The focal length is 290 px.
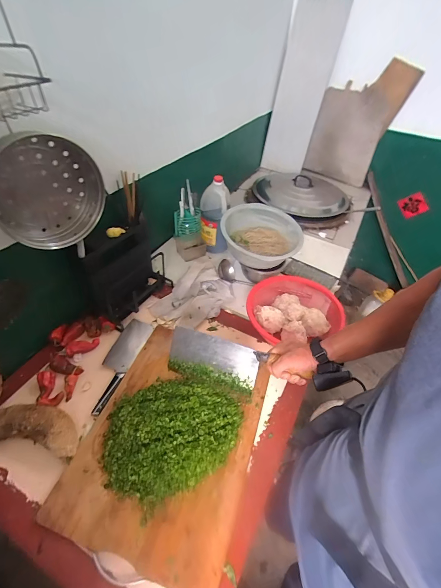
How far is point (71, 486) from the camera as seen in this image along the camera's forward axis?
592 mm

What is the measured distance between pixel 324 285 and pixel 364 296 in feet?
3.95

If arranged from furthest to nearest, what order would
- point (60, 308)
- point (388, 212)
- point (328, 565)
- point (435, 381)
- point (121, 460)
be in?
point (388, 212)
point (60, 308)
point (121, 460)
point (328, 565)
point (435, 381)

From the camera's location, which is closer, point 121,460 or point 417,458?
point 417,458

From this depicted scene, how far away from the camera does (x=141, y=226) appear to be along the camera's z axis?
908 mm

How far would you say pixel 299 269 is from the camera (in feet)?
3.63

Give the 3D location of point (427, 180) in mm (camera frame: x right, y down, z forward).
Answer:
(1270, -699, 1757)

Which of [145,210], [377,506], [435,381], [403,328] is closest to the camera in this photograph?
[435,381]

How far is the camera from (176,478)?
59.1 centimetres

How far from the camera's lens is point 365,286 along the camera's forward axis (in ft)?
7.07

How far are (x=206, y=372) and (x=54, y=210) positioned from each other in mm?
534

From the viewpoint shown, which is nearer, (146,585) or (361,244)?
(146,585)

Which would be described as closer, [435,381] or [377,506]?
[435,381]

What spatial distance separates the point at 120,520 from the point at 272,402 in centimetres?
41.2

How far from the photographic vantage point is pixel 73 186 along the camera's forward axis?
694 mm

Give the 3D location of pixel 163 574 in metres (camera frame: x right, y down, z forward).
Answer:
(-0.101, 0.492, 0.505)

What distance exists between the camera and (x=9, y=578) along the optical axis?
2.809 ft

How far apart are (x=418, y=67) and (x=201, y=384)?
77.23 inches

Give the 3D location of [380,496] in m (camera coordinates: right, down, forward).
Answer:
(0.156, 0.198, 0.280)

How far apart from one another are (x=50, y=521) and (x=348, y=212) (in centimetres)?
162.3

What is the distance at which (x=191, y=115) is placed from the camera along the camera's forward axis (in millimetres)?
996

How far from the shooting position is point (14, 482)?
1.989 ft

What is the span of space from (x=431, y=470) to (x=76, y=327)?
86.3cm
